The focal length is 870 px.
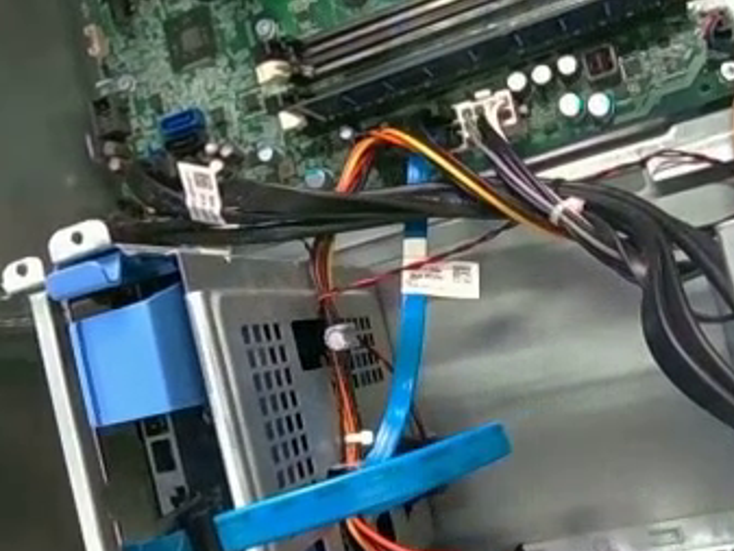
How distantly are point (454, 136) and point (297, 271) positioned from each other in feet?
0.26

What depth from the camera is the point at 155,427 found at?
0.20 meters

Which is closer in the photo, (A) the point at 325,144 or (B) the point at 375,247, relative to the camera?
(B) the point at 375,247

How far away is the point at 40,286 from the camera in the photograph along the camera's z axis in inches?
8.32

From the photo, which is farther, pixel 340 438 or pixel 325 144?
pixel 325 144

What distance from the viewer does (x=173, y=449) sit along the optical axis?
0.20 meters

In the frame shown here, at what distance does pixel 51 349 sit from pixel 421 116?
5.89 inches

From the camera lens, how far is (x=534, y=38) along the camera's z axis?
28.9cm

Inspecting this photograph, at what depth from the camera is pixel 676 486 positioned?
1.019 ft

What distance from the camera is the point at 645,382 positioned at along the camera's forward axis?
31.5 cm

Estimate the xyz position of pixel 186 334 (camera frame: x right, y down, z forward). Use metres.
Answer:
(-0.044, 0.014, 0.210)

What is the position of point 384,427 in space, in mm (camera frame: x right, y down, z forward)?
(6, 48, 272)

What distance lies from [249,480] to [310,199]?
0.10 m

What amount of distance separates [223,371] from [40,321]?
4.8 cm

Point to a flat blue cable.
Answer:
[380,484]

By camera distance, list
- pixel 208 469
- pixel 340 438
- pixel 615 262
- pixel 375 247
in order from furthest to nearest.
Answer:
1. pixel 375 247
2. pixel 340 438
3. pixel 615 262
4. pixel 208 469

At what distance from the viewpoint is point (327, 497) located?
155mm

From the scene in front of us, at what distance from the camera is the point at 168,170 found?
325 mm
